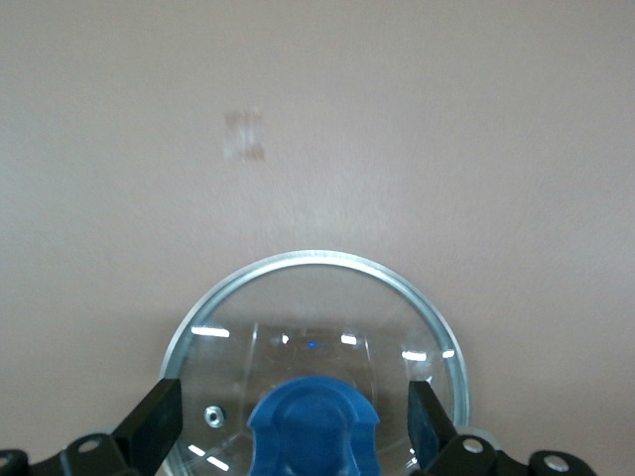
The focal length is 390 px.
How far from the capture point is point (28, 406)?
0.690ft

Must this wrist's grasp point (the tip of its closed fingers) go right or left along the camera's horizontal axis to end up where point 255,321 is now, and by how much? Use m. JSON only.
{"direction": "left", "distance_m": 0.026}

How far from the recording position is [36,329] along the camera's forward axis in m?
0.214

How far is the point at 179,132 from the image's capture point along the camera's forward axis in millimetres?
224

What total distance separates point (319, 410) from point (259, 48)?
0.665 feet

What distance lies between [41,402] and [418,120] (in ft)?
0.876

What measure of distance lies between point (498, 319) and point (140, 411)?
0.188 metres

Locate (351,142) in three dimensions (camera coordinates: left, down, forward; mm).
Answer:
(-18, -59, 226)

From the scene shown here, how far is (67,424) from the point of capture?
0.690 feet

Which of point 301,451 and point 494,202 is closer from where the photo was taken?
point 301,451

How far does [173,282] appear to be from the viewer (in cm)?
21.7

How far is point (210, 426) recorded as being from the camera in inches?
8.31

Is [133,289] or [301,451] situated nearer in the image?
[301,451]

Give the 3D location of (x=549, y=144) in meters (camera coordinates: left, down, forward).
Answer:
(-0.137, -0.059, 0.229)

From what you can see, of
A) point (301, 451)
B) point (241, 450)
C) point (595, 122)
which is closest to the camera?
point (301, 451)

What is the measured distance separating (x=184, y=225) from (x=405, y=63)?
163 millimetres

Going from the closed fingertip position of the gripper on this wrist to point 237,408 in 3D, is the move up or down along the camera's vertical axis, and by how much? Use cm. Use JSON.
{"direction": "down", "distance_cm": 3.0}

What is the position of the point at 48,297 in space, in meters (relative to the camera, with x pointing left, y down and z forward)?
(0.154, 0.031, 0.215)

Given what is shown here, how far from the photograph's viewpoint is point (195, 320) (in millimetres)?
215

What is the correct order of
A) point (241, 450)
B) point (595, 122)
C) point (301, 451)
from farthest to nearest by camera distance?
point (595, 122)
point (241, 450)
point (301, 451)

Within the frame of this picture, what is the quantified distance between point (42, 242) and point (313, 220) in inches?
6.10

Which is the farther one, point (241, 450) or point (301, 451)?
point (241, 450)

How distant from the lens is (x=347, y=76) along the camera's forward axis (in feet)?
0.751

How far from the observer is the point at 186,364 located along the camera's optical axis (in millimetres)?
213

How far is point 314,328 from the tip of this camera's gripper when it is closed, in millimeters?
55

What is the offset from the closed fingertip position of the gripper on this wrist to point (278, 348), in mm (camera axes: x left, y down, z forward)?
(13, -3, 51)

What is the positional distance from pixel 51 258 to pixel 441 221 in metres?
0.224
